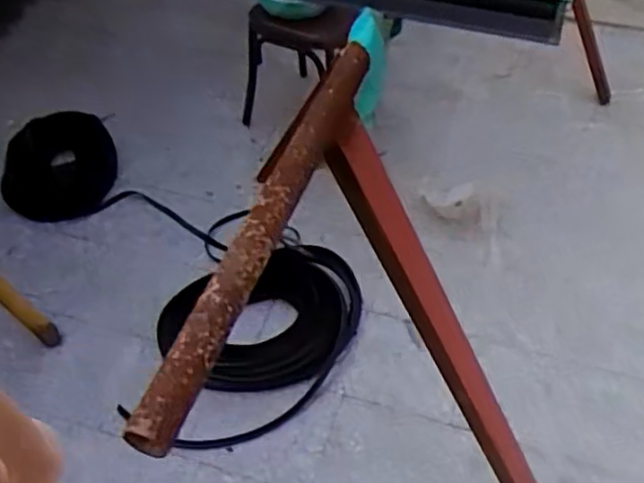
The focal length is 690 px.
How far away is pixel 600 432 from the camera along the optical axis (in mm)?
1807

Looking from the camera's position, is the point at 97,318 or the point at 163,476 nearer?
the point at 163,476

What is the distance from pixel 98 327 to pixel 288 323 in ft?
2.088

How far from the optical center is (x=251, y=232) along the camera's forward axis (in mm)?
814

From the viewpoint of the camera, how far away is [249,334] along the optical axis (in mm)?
2016

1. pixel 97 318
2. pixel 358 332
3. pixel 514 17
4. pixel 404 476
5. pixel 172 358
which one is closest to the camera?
pixel 172 358

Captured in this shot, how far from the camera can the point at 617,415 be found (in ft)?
6.008

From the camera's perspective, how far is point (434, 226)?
2.249 metres

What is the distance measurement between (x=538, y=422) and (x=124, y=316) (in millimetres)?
1299

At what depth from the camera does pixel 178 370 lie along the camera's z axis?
680 mm

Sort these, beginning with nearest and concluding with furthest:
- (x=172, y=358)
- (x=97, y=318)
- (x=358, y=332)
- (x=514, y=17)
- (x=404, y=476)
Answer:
(x=172, y=358), (x=514, y=17), (x=404, y=476), (x=358, y=332), (x=97, y=318)

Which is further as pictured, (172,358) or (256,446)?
(256,446)

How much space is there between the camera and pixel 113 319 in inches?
87.20

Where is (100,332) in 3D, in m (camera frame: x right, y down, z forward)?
(-0.708, 0.290, 2.190)

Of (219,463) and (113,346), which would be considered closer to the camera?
(219,463)

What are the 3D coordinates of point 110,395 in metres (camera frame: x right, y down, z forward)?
(-0.611, 0.445, 1.988)

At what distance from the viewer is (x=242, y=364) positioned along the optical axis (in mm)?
1936

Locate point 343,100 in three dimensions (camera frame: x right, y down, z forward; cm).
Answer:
(3.2, -21.0, 102.8)

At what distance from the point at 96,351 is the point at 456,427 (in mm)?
1106

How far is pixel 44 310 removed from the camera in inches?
86.37

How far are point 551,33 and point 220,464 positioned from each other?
1.307 metres

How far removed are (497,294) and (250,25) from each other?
1.319 metres

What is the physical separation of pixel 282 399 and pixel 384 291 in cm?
45.8
